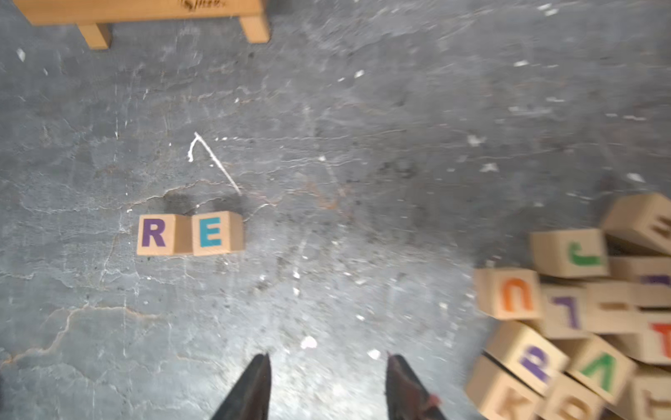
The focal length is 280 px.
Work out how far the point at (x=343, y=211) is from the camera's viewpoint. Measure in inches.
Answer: Seen from the camera, the point at (x=343, y=211) lies at a depth of 9.2 in.
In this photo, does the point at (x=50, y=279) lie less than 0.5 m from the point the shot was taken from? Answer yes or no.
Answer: Yes
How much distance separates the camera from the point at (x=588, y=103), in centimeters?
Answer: Looking through the camera, the point at (x=588, y=103) is about 23.3 cm away.
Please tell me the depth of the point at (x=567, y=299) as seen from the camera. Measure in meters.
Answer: The point at (x=567, y=299) appears at a camera distance of 0.191 m.
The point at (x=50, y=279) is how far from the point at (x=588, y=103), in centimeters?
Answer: The straight-line distance between the point at (x=588, y=103) and the point at (x=50, y=279) is 47.9 cm.
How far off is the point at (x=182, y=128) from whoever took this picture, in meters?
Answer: The depth of the point at (x=182, y=128) is 0.249 m.
